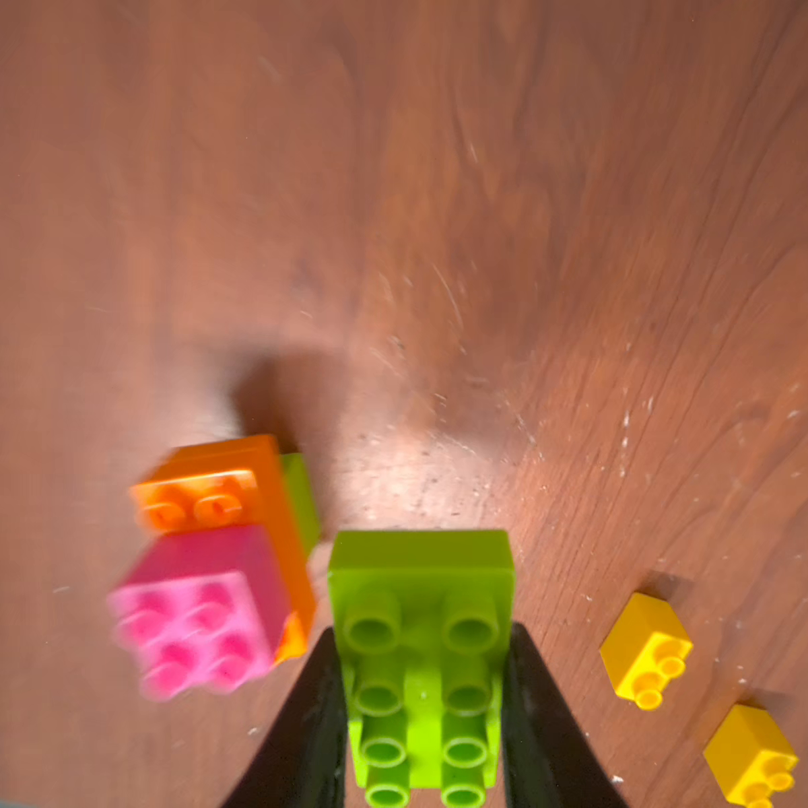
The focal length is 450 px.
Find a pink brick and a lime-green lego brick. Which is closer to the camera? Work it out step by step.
Pink brick: pixel (202, 601), depth ≈ 10.9 cm
Lime-green lego brick: pixel (421, 590), depth ≈ 7.6 cm
Comparison: 7.6 < 10.9
Closer: lime-green lego brick
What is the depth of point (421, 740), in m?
0.091
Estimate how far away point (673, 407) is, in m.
0.153
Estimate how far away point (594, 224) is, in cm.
13.5
